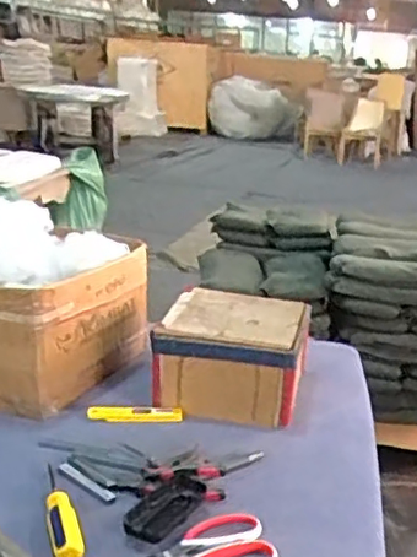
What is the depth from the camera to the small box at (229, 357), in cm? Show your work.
Edge pixels: (150, 347), (308, 347)
Actual size parallel to the image plane ~ 25.1 cm
Size in the image = 308 - 150 = 158 px
Focal length ~ 730 px
Depth = focal length * actual size / size in the image = 730 * 25.1 / 158 = 116.0 cm
